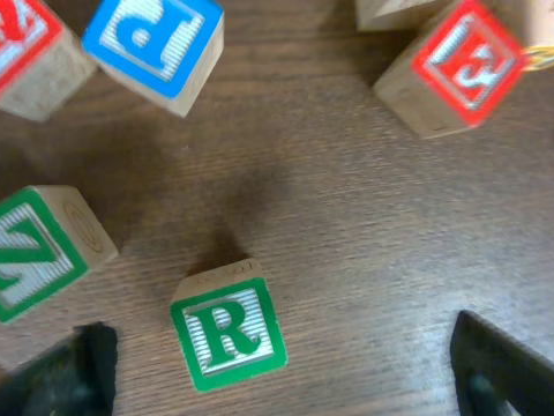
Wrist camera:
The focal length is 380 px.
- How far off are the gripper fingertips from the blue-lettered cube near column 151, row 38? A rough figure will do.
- I estimate 4 inches.
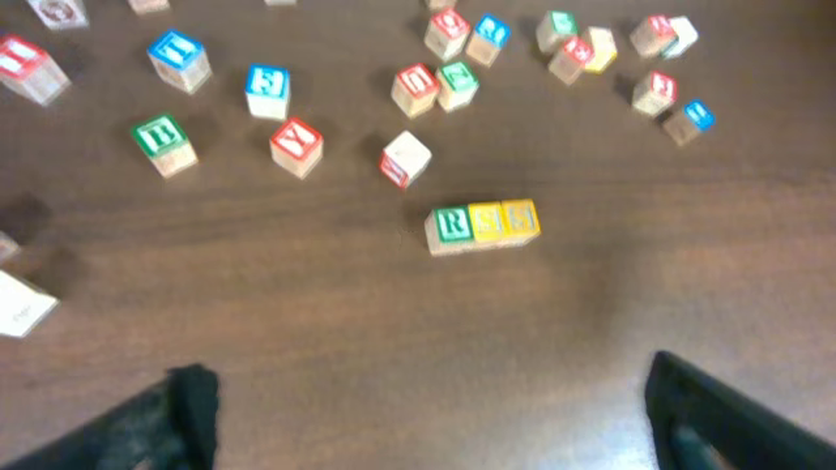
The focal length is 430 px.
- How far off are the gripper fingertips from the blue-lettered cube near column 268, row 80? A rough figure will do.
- I estimate 13 inches.
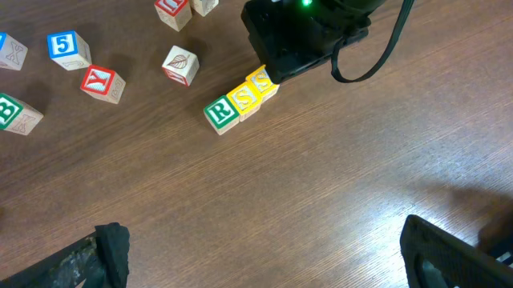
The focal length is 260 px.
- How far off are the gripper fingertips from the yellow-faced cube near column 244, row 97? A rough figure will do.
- I estimate 9 inches.
